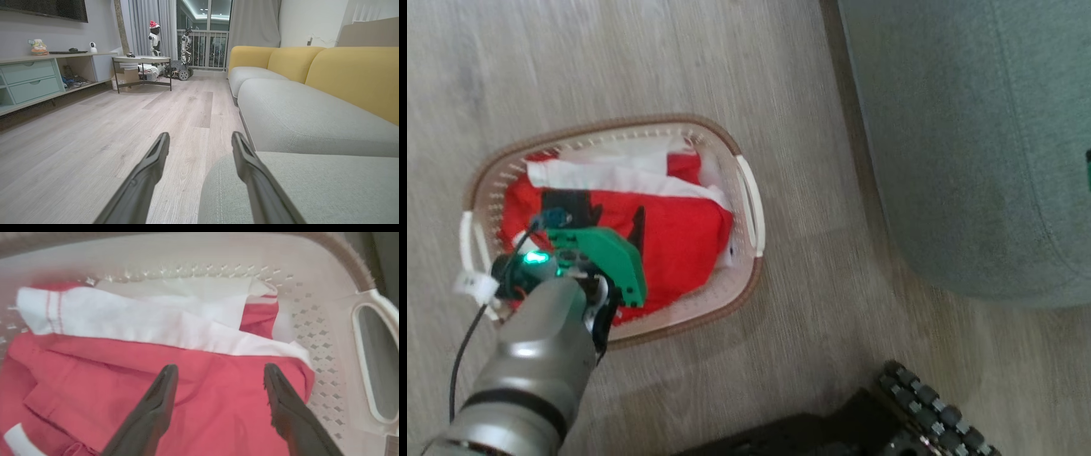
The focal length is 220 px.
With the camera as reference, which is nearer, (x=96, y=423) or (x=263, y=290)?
(x=96, y=423)

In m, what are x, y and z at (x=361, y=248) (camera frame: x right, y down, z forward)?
(0.260, -0.155, 0.318)

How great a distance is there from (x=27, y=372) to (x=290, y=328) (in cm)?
23.7

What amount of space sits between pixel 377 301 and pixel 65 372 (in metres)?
0.234

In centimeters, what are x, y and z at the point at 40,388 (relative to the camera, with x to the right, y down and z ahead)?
(-11.4, 3.2, 16.9)

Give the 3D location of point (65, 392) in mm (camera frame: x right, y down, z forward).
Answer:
(-97, 35, 169)

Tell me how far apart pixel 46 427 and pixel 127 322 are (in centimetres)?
9.7

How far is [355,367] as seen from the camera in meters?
0.177

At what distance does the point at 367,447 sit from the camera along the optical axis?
0.170m

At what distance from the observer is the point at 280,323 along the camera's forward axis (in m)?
0.230

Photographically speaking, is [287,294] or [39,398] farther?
[287,294]

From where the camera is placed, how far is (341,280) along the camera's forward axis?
16.0 cm

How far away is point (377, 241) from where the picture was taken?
274 millimetres

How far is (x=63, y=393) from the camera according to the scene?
0.169m

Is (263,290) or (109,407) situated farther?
(263,290)

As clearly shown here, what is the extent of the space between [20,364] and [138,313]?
94mm

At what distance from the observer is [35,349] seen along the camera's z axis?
6.66 inches

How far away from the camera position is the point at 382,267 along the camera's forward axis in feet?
0.907

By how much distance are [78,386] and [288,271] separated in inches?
7.46

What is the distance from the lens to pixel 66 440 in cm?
17.5

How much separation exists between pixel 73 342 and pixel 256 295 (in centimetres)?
15.6
